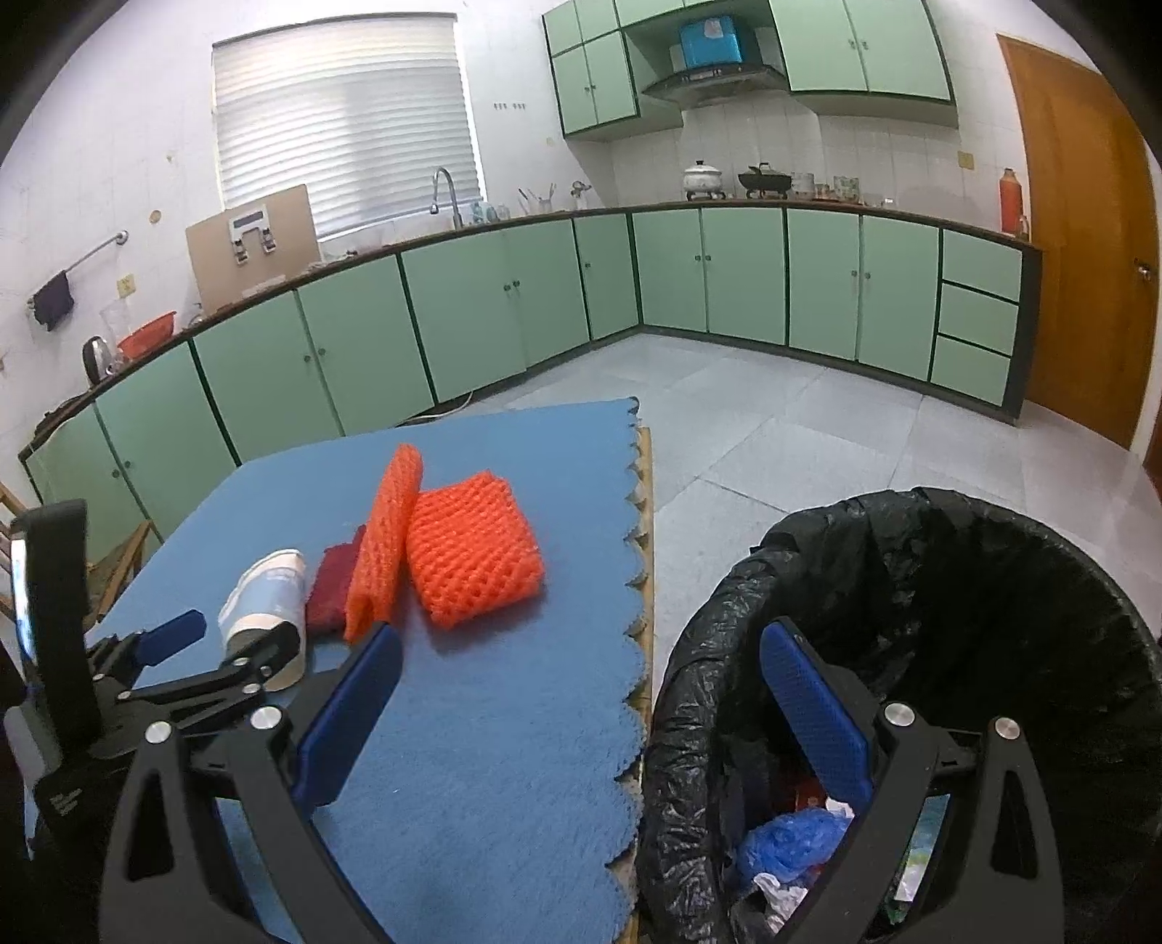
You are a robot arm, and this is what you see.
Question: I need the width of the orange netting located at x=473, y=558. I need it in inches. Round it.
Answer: Something like 3 inches.

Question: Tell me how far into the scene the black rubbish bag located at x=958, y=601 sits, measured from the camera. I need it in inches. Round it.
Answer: Roughly 8 inches.

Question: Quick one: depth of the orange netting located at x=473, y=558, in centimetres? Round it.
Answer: The camera is 23 centimetres from the orange netting located at x=473, y=558.

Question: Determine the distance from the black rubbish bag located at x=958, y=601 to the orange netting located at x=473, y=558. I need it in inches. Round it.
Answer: It's about 12 inches.

